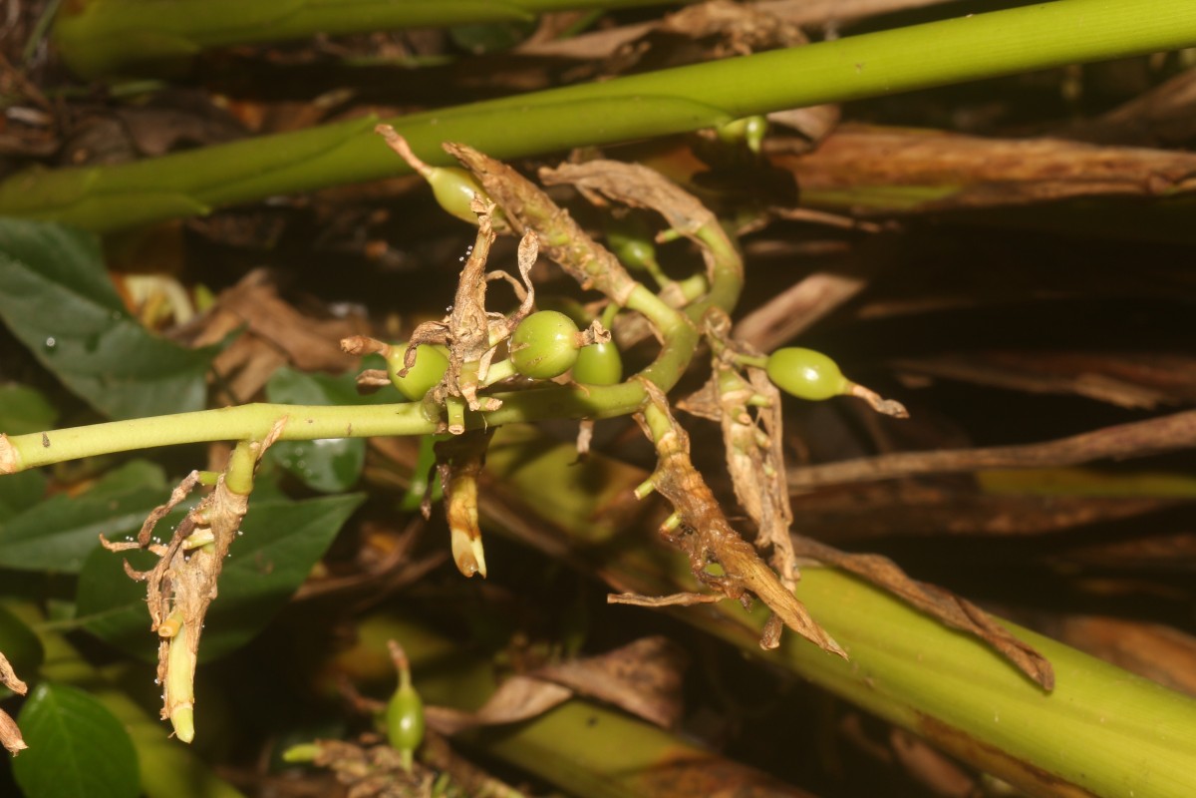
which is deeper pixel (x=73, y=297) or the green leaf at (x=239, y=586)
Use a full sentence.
Between pixel (x=73, y=297) and the green leaf at (x=239, y=586), the one lying at greater depth is pixel (x=73, y=297).

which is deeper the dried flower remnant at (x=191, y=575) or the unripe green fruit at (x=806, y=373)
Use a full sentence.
Between the dried flower remnant at (x=191, y=575) and the unripe green fruit at (x=806, y=373), the one lying at greater depth is the unripe green fruit.

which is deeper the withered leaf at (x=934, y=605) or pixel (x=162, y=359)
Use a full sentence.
Between the withered leaf at (x=934, y=605) and pixel (x=162, y=359), the one lying at greater depth is pixel (x=162, y=359).

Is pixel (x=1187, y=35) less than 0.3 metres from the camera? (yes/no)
yes

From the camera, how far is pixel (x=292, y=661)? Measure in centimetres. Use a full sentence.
Measured from the camera, pixel (x=292, y=661) is 32.7 centimetres away.

